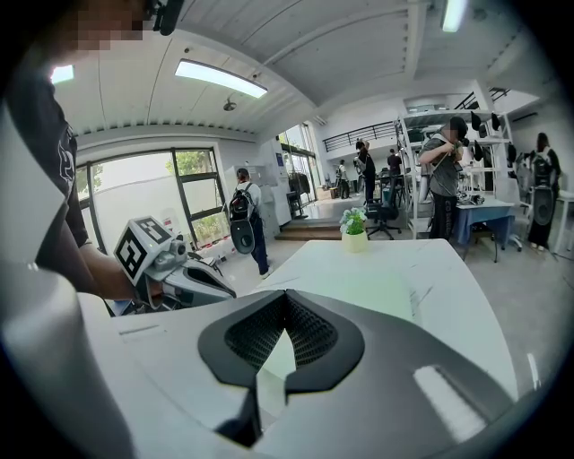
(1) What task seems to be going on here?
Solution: Someone seems to be using hand-held grippers at a white table.
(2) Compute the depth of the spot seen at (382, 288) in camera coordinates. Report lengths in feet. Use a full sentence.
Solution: The spot seen at (382, 288) has a depth from the camera of 1 ft.
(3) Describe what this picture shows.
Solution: A fisheye view past a gripper's dark jaws shows a white table with a small plant in a pale pot, a person at the left with a gripper device bearing black-and-white markers, and several people standing in a bright workspace behind.
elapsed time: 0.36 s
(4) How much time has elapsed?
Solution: The elapsed time is 0.36 s.
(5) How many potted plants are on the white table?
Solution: One potted plant
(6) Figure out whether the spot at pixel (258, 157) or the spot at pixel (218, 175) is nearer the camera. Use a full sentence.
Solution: Between the spot at pixel (258, 157) and the spot at pixel (218, 175), the nearer to the camera turns out to be the spot at pixel (218, 175).
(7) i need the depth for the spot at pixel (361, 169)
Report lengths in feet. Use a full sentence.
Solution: The depth of the spot at pixel (361, 169) is 10 ft.
